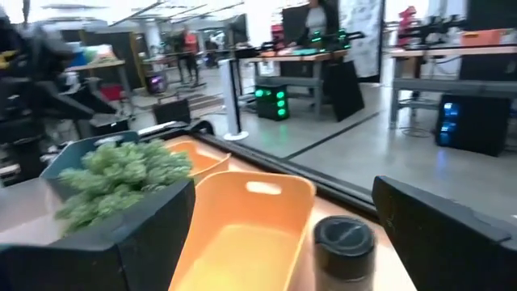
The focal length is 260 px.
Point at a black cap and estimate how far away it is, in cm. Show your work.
Pixel: (343, 234)
Opposite edges: (315, 247), (374, 247)
Size in pixels = 374 - 315 = 59 px
Physical size: about 3.8 cm
Depth = focal length * physical size / size in pixels = 260 * 3.8 / 59 = 16.7 cm
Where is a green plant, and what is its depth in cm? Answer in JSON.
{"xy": [130, 170], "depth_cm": 27.3}
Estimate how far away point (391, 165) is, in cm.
217.4
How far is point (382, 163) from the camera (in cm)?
221.9
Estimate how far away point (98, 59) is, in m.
4.085
